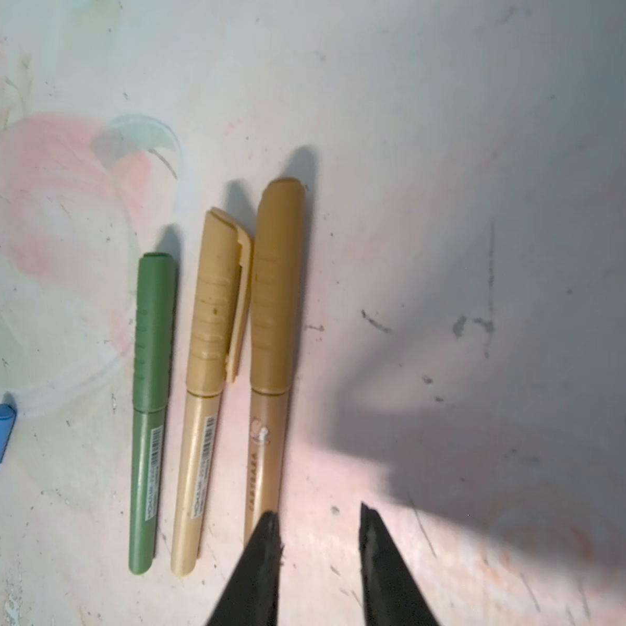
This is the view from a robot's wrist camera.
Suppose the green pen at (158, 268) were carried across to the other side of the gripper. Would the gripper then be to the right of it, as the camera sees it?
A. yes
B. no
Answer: B. no
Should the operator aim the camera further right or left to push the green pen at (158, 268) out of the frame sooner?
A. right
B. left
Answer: A. right
